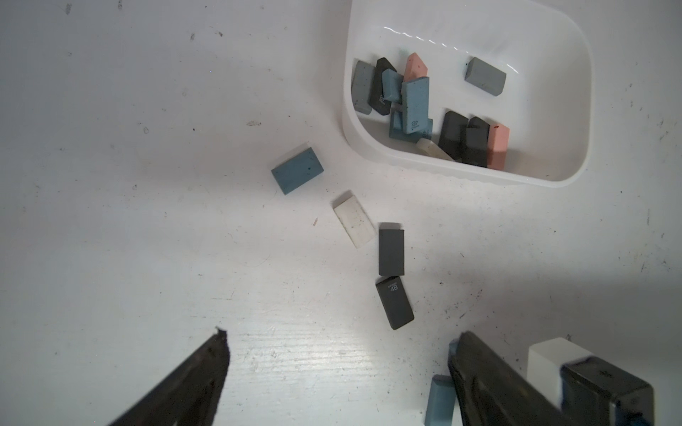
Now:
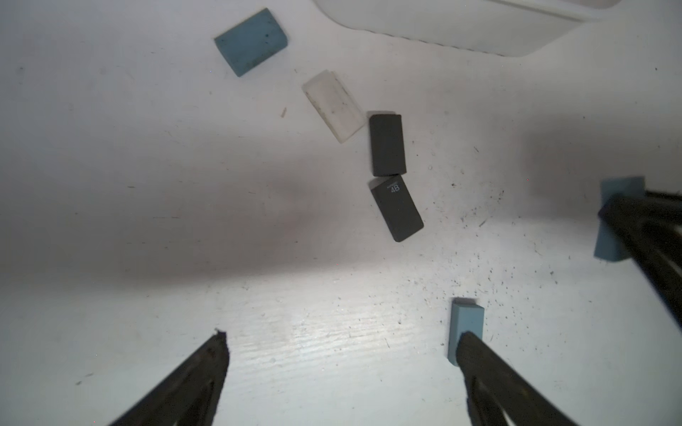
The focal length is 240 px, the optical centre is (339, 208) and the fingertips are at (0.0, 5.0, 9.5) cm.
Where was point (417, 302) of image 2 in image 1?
[404, 377]
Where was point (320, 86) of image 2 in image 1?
[345, 207]
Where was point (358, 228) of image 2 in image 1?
[363, 314]
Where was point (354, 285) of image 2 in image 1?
[356, 360]
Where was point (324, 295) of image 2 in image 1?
[332, 366]
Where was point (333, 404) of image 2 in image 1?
out of view
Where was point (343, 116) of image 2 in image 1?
[360, 230]
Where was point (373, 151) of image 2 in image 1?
[380, 255]
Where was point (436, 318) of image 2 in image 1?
[418, 391]
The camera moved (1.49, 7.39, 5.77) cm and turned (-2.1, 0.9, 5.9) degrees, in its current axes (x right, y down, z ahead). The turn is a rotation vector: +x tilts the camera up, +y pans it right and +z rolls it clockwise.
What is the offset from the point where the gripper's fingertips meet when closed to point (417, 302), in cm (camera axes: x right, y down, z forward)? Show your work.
In image 1: (404, 377)
Lens distortion: small, but non-square pixels can throw off triangulation
Estimated depth ≈ 19.3 cm
Right of the camera ≈ 6.3 cm
Down from the camera ≈ 7.1 cm
Offset = (right, down, depth) − fingertips = (6.3, 7.1, 19.3) − (0.0, 5.0, 9.5) = (6.3, 2.1, 9.8) cm
Between the fingers? no
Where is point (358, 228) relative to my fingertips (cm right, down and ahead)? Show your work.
In image 1: (363, 314)
Lens distortion: small, but non-square pixels can throw off triangulation
Estimated depth ≈ 18.7 cm
Right of the camera = (x − centre x) × depth / focal length = (358 − 339) × 18.7 / 240 = 1.5 cm
Down from the camera = (y − centre y) × depth / focal length = (228 − 208) × 18.7 / 240 = 1.6 cm
Offset = (right, down, depth) − fingertips = (1.5, 1.6, 18.7) − (0.0, 5.0, 9.5) = (1.5, -3.4, 9.2) cm
Between the fingers? no
